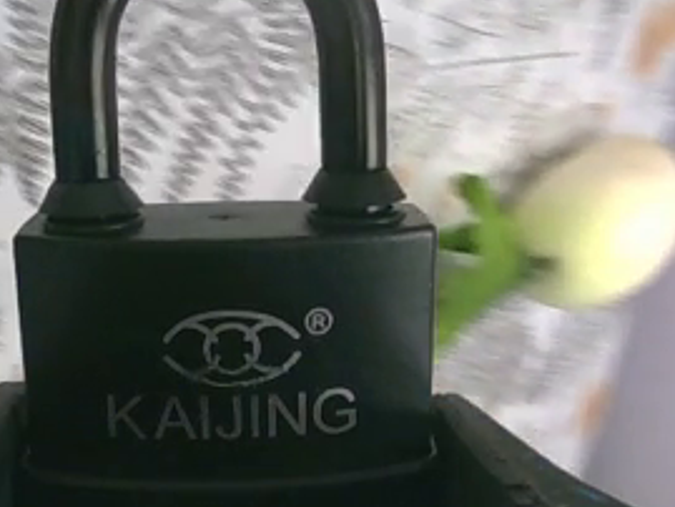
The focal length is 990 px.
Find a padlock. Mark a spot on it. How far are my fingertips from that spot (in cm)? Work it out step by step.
Where the fingertips would meet: pixel (229, 412), depth ~ 14.9 cm
Padlock: pixel (227, 357), depth ~ 11.8 cm
Ahead = object depth - fingertip depth = 11.8 - 14.9 = -3.1 cm
Right of the fingertips ~ 0.0 cm
Down from the fingertips ~ -1.0 cm
Distance = sqrt(ahead**2 + right**2 + down**2) = sqrt((-3.1)**2 + 0.0**2 + (-1.0)**2) = 3.3 cm
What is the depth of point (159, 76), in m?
0.22
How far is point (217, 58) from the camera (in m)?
0.23
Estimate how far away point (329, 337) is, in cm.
11.8
